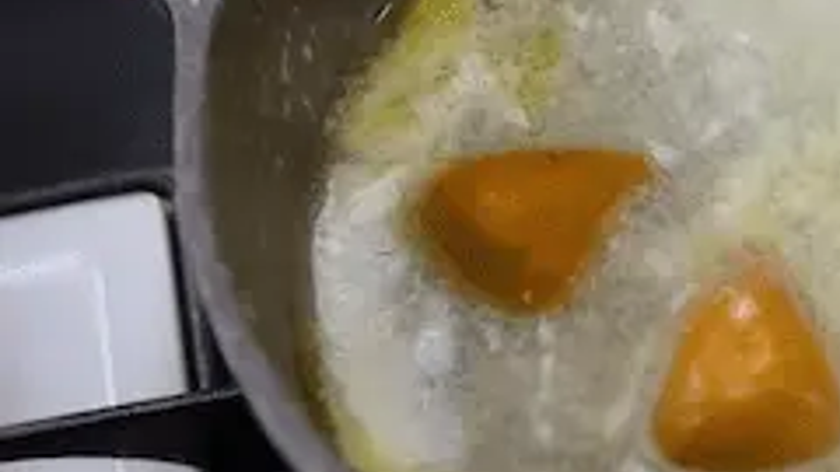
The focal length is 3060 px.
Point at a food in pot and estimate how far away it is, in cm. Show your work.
Position in the image: (523, 222)
Opposite edges: (425, 249), (649, 180)
Span in the image = sqrt((649 - 425)**2 + (249 - 180)**2) = 234 px
Actual span ~ 4.5 cm
Depth = focal length * actual span / span in the image = 3060 * 4.5 / 234 = 58.8 cm
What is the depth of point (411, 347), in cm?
58.3
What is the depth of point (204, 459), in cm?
54.8
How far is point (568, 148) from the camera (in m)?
0.609
